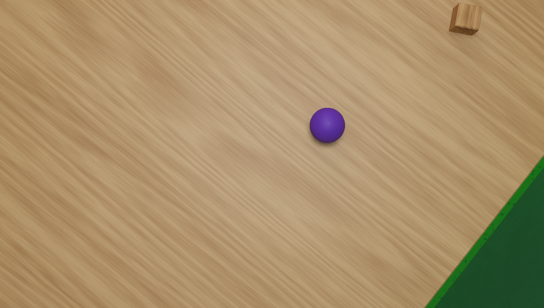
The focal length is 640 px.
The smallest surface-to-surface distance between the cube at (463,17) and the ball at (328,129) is 0.17 m.
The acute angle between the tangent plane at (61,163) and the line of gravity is 90°.
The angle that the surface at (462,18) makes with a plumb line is 90°.
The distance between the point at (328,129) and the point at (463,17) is 0.21 m.
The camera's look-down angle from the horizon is 87°.
